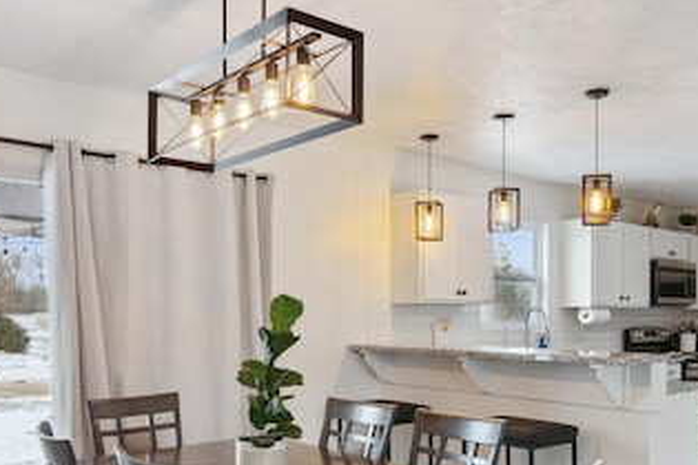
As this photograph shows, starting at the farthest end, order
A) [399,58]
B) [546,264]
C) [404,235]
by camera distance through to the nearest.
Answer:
[546,264] → [404,235] → [399,58]

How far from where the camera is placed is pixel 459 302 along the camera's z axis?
5133mm

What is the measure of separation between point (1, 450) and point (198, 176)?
68.5 inches

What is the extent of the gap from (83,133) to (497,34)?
215 cm

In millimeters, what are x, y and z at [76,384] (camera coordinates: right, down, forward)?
(-1302, 738, 3520)

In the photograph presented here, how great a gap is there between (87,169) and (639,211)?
5.52 meters

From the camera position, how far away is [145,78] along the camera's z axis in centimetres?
383

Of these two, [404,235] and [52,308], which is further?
[404,235]

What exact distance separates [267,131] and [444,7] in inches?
76.0

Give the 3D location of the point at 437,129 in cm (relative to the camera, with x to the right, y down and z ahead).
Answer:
(56, -63, 466)

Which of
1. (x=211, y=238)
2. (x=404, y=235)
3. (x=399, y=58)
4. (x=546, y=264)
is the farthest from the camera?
(x=546, y=264)

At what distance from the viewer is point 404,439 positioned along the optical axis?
14.9 feet

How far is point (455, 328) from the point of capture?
553cm

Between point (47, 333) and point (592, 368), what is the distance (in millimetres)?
2776

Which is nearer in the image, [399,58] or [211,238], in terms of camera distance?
[399,58]

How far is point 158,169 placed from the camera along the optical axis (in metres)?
4.03

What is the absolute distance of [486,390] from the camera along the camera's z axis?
13.6ft

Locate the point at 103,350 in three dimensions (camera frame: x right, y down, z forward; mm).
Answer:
(-1198, 591, 3606)

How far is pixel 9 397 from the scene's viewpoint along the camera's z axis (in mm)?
3712

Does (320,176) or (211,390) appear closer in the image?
(211,390)

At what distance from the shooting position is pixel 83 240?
3.64m

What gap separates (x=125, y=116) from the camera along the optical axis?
406 centimetres

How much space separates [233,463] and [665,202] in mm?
6050
